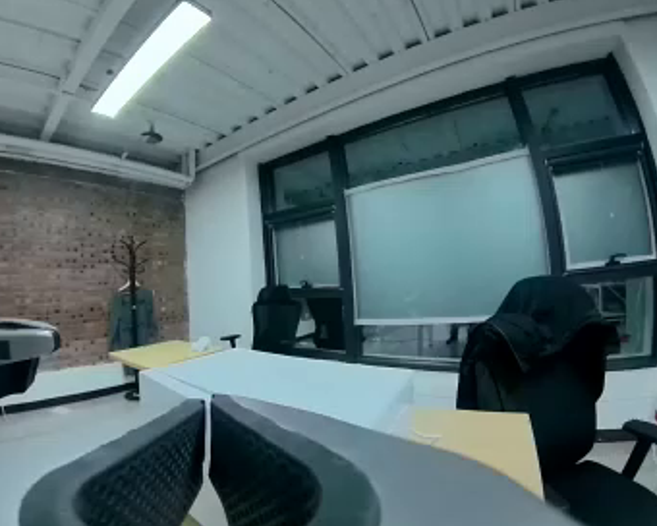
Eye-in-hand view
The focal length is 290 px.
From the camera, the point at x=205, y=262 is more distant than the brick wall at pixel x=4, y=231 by 1.8 m.
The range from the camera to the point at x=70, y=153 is 1.9 m.
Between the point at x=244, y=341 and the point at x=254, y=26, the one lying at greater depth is the point at x=244, y=341.
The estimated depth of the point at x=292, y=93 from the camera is 2.6 m.
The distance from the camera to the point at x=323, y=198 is 3.1 m.
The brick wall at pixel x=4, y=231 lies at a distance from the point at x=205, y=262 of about 2.3 m.
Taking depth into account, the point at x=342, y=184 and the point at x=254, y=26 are 1.7 m apart.
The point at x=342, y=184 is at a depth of 3.0 m.
